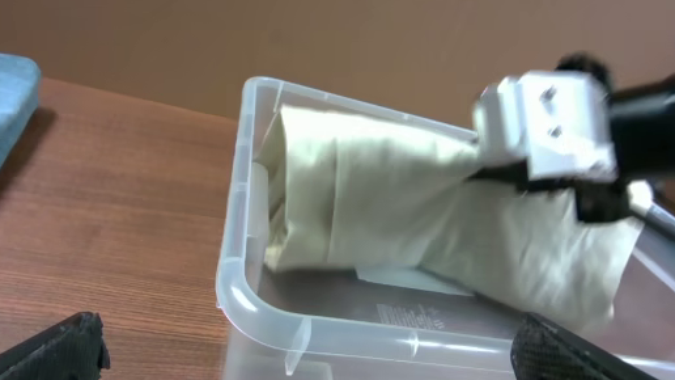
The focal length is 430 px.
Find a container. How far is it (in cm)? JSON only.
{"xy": [352, 346], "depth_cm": 15.7}
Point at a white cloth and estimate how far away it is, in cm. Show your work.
Position in the image: (376, 202)
Endpoints: (270, 183), (629, 253)
Span in pixels = sqrt((629 - 270)**2 + (253 - 183)**2) = 366 px
Actual span ~ 28.9 cm
Depth = focal length * actual span / span in pixels = 430 * 28.9 / 366 = 34.0 cm
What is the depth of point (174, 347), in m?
0.279
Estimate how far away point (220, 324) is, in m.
0.304
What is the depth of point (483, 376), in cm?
17.8
